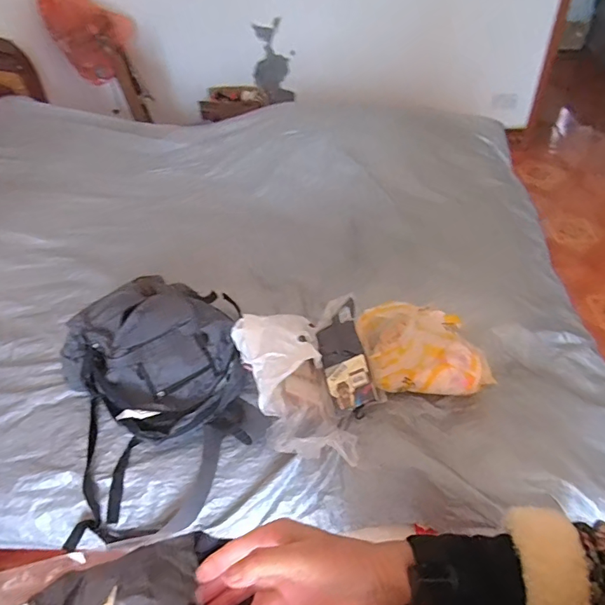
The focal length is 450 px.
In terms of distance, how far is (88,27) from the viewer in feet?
7.206

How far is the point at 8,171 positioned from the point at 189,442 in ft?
4.297

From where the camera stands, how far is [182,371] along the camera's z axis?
0.901m

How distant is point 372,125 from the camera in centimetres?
160.2

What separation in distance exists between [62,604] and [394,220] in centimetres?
117.0

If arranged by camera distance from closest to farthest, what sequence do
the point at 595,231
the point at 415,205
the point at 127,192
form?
the point at 415,205, the point at 127,192, the point at 595,231

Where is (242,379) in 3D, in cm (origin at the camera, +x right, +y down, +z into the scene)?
(-12.4, 15.8, 91.8)

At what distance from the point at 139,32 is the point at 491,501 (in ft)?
9.067

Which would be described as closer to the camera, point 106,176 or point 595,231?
point 106,176

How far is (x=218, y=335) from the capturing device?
93.6cm

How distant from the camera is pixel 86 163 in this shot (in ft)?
5.373

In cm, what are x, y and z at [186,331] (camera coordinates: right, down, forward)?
(-23.9, 6.0, 91.9)

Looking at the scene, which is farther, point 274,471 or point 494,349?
point 494,349

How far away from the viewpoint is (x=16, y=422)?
944 mm

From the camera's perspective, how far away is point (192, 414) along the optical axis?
0.881 m

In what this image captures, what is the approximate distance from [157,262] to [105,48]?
153.9cm

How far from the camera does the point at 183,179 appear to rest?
159.5 centimetres

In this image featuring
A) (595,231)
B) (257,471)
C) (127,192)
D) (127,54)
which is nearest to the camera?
(257,471)

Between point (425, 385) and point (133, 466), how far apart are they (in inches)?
23.01

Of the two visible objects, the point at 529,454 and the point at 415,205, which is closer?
the point at 529,454

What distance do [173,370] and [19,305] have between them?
59.0cm

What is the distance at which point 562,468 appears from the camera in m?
0.748

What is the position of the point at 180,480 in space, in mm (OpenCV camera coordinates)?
(-232, 339, 850)
